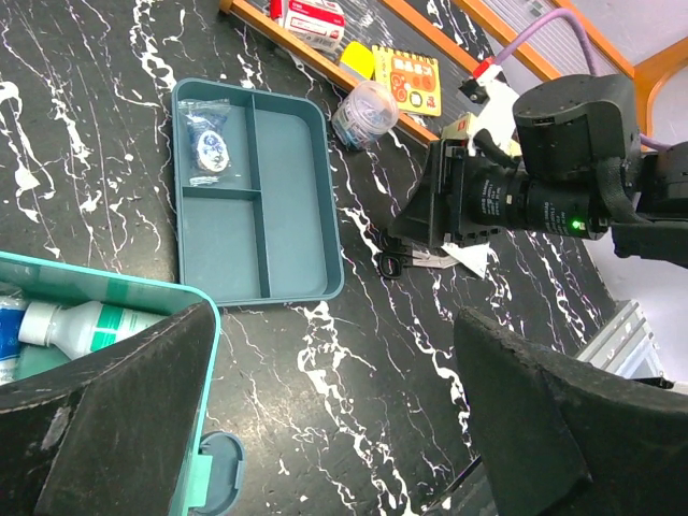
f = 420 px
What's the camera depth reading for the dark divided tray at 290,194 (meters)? 0.44
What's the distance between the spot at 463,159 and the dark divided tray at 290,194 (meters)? 0.18
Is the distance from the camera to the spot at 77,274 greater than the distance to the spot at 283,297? no
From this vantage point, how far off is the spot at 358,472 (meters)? 0.41
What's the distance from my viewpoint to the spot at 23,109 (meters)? 0.34
